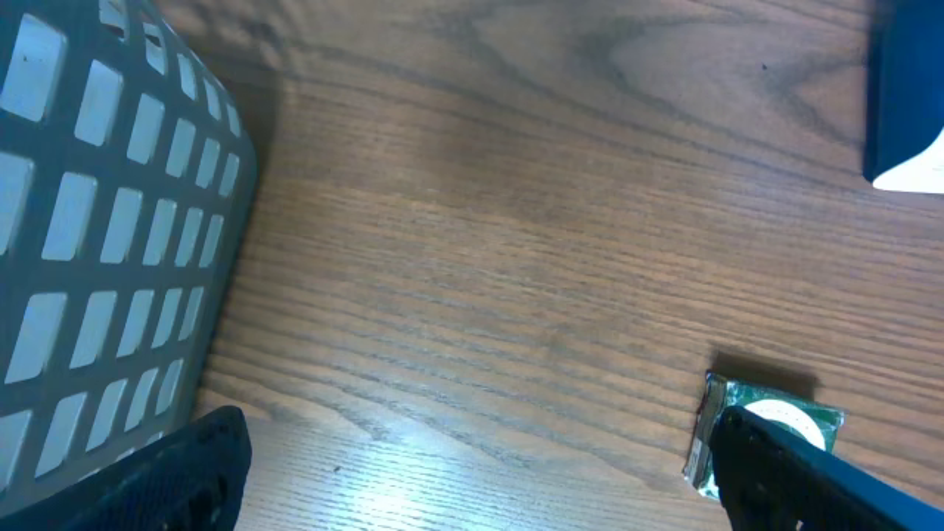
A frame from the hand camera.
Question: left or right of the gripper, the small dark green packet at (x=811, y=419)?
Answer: Right, that's it.

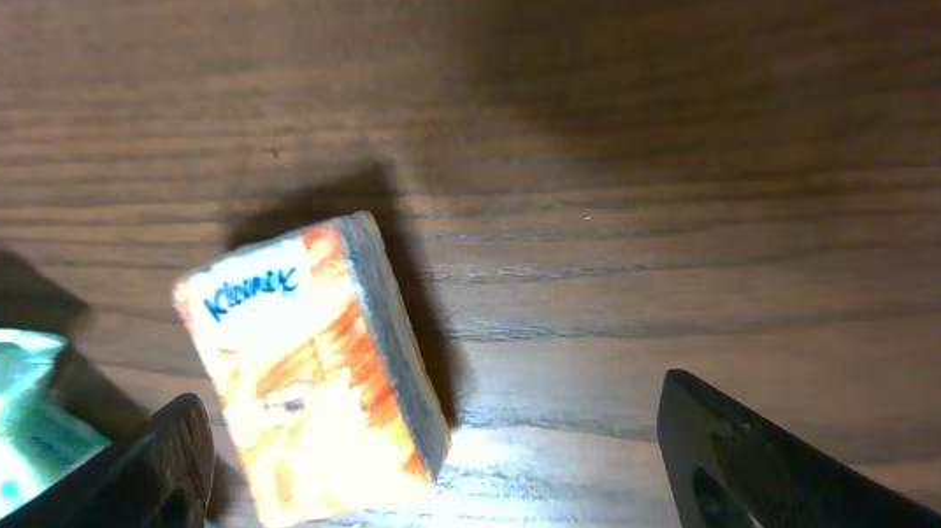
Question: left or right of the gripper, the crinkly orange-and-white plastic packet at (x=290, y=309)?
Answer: Left, that's it.

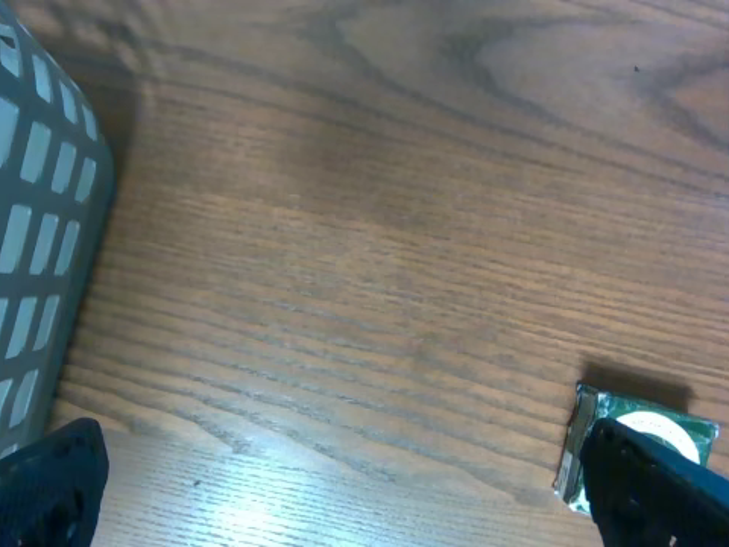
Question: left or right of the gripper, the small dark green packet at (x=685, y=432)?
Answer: Right, that's it.

